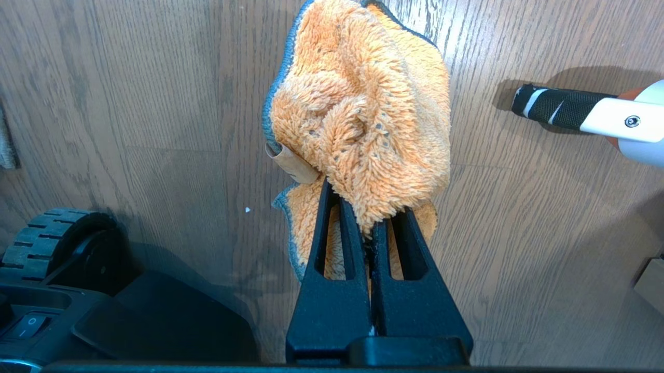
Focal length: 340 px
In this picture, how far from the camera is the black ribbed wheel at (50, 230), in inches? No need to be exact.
15 inches
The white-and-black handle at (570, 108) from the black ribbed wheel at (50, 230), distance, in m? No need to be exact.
0.56 meters
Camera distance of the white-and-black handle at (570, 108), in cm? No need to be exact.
30 centimeters
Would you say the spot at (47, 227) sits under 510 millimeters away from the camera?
Yes
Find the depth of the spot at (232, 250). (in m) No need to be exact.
0.49 meters
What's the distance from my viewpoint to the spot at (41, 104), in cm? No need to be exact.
41 centimeters
